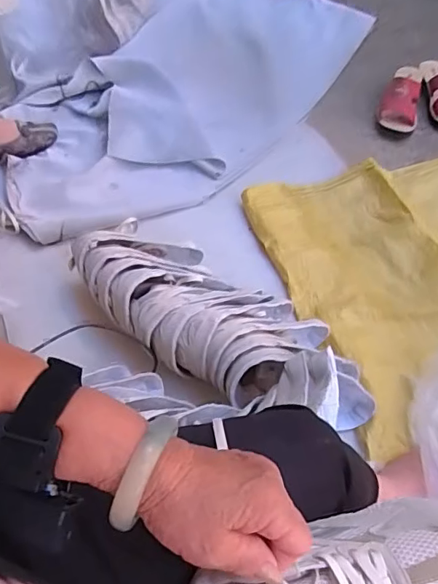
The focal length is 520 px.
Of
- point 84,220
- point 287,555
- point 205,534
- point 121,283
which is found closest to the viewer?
point 205,534

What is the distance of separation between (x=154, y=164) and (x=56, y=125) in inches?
10.98

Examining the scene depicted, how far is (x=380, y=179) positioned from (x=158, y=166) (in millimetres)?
465

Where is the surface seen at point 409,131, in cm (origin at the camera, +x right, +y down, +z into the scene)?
(42.9, -35.4, 125.3)

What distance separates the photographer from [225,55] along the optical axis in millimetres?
1503

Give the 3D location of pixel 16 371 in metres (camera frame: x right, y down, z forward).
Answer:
(-0.106, 0.042, 0.264)

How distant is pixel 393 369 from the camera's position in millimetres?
848

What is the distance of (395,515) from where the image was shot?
0.379 meters

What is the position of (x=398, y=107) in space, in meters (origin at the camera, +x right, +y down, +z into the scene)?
(0.398, -0.403, 1.246)

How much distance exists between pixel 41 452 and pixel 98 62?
1.238 m

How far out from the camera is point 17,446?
10.04 inches

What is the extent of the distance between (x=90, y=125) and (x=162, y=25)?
0.381 metres

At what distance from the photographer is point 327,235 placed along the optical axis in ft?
3.480

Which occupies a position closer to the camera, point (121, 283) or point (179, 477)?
point (179, 477)

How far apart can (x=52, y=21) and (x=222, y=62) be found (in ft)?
1.453

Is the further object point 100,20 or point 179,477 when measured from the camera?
point 100,20

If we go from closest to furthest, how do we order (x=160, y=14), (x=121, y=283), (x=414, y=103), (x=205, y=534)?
(x=205, y=534)
(x=121, y=283)
(x=414, y=103)
(x=160, y=14)

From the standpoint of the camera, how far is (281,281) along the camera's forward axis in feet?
3.323

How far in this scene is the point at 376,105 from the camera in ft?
4.242

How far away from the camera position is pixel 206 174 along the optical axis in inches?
45.64

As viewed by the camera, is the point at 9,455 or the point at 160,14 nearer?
the point at 9,455

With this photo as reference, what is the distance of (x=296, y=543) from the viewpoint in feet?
0.887

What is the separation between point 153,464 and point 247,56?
144.3 centimetres
